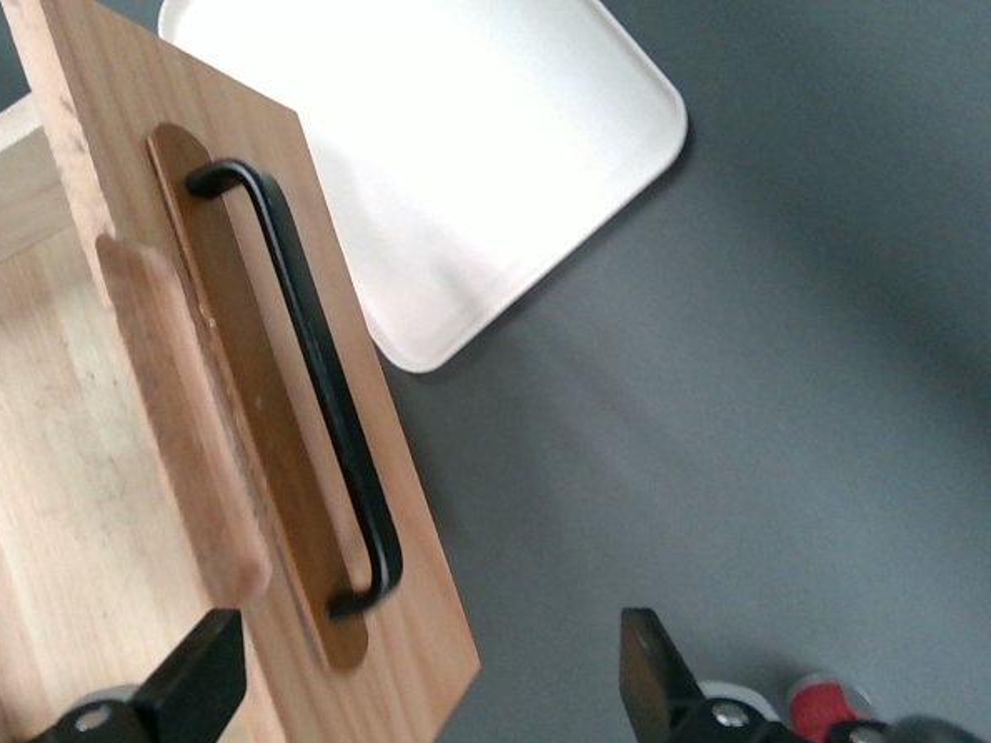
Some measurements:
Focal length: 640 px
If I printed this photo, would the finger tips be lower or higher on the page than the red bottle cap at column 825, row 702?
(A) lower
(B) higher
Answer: B
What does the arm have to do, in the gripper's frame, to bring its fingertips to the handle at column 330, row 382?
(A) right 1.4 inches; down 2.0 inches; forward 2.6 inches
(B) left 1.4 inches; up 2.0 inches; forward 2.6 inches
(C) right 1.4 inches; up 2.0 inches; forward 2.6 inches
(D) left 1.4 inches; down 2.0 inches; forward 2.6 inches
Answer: B
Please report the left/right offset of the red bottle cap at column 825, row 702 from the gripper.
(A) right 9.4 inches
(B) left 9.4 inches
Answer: A
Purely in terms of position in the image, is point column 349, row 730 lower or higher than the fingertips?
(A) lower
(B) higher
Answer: A
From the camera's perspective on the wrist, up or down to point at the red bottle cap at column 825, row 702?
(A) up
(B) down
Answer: B
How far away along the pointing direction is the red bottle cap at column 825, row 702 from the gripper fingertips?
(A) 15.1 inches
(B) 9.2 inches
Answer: B
